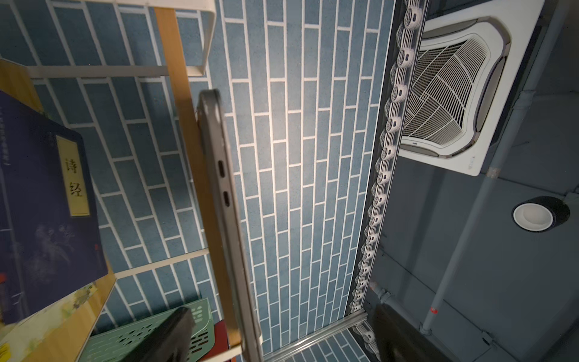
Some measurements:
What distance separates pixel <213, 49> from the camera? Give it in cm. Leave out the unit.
37.3
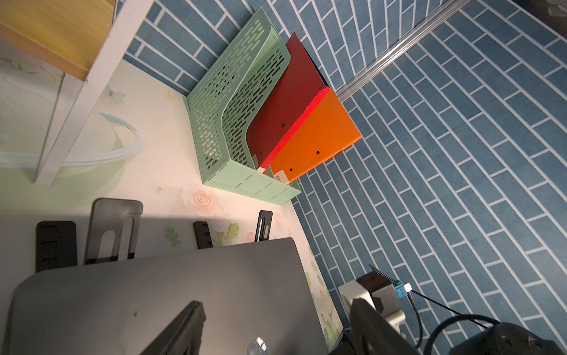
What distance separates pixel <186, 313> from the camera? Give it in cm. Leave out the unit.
8.3
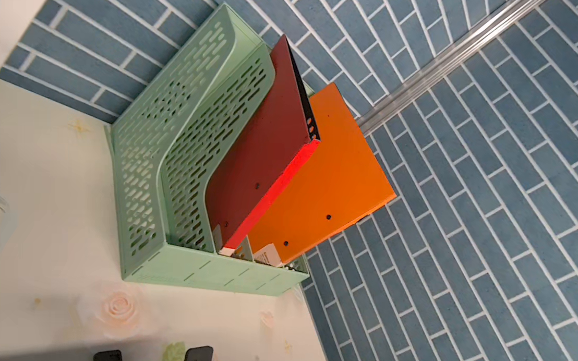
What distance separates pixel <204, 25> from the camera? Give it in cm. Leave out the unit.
51.9
